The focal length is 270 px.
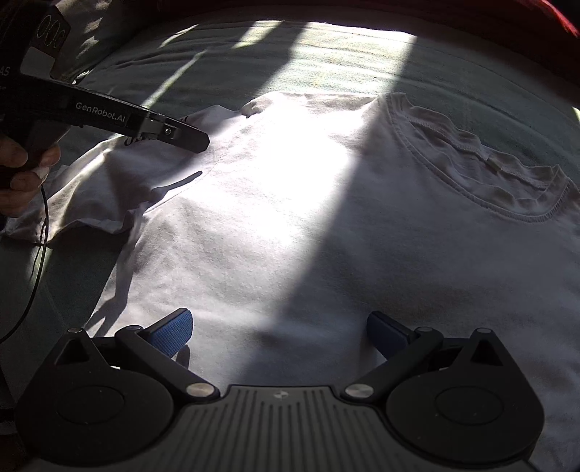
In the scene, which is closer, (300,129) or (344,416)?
(344,416)

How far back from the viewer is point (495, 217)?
0.146 metres

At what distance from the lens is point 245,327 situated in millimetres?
157

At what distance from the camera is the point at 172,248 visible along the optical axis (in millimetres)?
191

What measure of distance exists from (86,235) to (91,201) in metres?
0.041

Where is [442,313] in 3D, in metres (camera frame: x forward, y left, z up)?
(0.133, -0.094, -0.037)

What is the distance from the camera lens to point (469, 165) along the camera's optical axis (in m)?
0.166

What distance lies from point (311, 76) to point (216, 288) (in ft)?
0.800

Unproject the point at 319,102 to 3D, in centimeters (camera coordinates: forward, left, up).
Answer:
(22.8, -3.8, 14.0)

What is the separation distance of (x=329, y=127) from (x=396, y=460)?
0.226 meters

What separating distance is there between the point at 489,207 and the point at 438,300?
0.277ft

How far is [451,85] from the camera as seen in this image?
21.3 cm

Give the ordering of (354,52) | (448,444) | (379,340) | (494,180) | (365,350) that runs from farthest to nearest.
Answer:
(354,52) > (494,180) > (365,350) > (379,340) > (448,444)

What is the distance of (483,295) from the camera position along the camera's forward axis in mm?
129

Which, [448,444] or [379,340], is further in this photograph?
[379,340]

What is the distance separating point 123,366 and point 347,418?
7.6 centimetres

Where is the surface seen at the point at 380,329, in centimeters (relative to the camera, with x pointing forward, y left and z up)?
(11.7, -4.7, -3.7)

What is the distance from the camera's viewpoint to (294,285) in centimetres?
16.0

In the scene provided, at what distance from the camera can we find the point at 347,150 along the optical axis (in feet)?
0.642

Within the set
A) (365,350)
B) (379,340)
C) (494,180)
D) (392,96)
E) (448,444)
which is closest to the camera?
(448,444)

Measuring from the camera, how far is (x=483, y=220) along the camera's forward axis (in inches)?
5.79

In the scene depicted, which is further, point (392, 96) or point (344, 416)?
point (392, 96)

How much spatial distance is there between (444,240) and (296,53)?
0.975 feet
